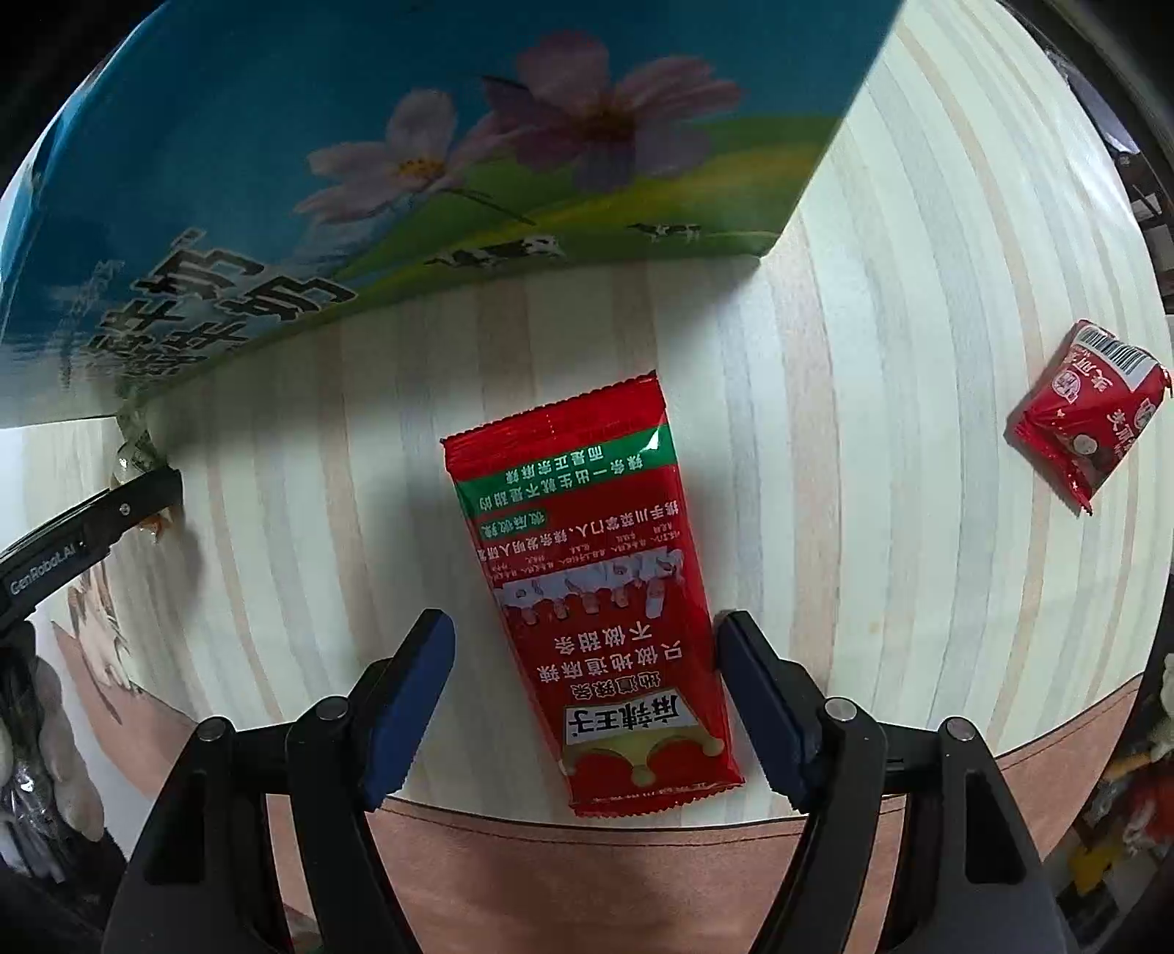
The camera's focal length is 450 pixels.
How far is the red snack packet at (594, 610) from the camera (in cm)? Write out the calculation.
True size ≈ 4.9 cm
Edge pixels: (509, 636), (701, 578)
Apparent size = √((701 − 509)² + (636 − 578)²) = 201 px
Distance from the camera = focal length × true size ÷ apparent size = 450 × 4.9 ÷ 201 = 11.0 cm
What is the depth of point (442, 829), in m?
0.141
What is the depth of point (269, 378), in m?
0.123
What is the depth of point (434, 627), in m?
0.103
